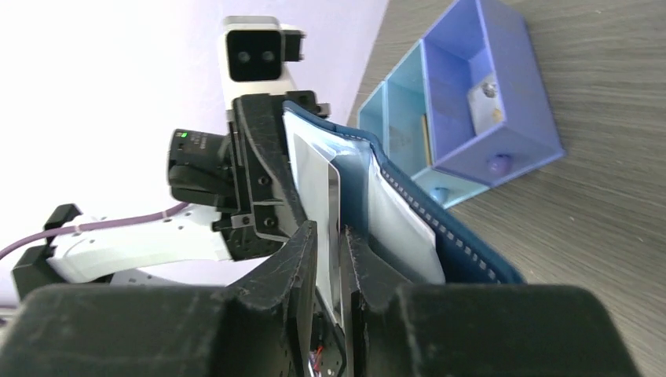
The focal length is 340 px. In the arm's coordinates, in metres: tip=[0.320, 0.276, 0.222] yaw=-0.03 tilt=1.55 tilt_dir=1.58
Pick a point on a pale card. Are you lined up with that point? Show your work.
Pale card: at (313, 176)
Spot straight below the gripper: (607, 299)
Error right in the picture ~ 0.008 m, after correcting for the viewing angle (in raw pixels, the point is left of the landing spot)
Error up in the picture ~ 0.019 m
Picture right, in the arm's axes = (cos(yaw), sin(yaw)) = (cos(-0.03), sin(-0.03)) = (1.000, -0.030)
Picture up, in the arm's axes = (-sin(yaw), cos(yaw)) = (0.030, 1.000)
Move = error right * picture right + error up * picture up = 0.008 * (1.000, -0.030) + 0.019 * (0.030, 1.000) = (0.009, 0.019) m
Goal = tip + move = (0.320, 0.276) + (0.009, 0.019) = (0.329, 0.295) m
Length of the move = sqrt(0.009**2 + 0.019**2) = 0.021 m
Lined up (within 0.02 m)? 0.021 >= 0.02, so no
